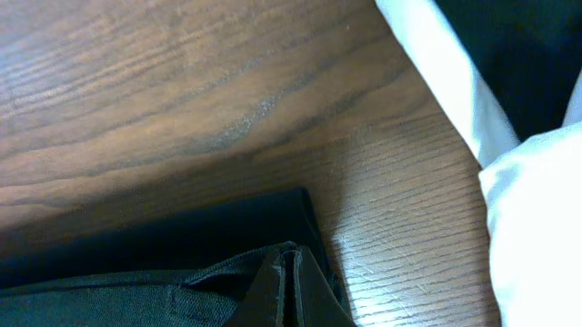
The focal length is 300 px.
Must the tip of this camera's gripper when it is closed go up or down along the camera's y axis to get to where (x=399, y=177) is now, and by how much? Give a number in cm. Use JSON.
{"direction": "up", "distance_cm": 2.6}

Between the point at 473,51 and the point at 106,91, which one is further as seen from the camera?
the point at 106,91

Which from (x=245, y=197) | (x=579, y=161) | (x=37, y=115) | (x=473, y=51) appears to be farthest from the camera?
(x=37, y=115)

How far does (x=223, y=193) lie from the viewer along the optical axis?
7.58 inches

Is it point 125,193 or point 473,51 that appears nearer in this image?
point 473,51

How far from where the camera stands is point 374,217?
176mm

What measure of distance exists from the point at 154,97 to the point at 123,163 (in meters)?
0.052

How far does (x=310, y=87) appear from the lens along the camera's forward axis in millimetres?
175

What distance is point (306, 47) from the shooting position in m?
0.173

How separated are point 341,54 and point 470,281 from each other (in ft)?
0.496

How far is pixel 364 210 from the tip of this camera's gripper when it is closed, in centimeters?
9.4

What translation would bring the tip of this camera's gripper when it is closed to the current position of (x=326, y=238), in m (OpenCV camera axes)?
(0.024, 0.013, 0.088)

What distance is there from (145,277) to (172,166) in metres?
0.070

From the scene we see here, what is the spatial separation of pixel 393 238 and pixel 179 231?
13.9 centimetres

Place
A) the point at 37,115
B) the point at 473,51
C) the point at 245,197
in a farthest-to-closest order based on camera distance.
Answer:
the point at 37,115 → the point at 245,197 → the point at 473,51

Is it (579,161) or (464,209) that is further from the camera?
(464,209)

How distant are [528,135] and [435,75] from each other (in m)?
0.055

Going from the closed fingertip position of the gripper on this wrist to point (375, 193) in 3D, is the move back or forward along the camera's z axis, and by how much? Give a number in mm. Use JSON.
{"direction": "forward", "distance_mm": 80}

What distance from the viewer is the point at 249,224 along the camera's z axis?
0.622 ft

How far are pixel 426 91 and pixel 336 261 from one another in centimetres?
11.3

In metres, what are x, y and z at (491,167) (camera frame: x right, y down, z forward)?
(0.093, 0.003, 0.133)

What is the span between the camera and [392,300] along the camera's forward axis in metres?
0.179

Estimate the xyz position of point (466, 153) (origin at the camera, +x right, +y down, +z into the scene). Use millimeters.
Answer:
(99, -4, 163)

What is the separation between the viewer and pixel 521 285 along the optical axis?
5.18 inches

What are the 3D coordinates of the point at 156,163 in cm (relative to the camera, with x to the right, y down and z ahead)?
(-8.9, 0.1, 19.9)

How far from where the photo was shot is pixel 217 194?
0.193 meters

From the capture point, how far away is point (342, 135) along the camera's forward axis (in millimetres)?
175
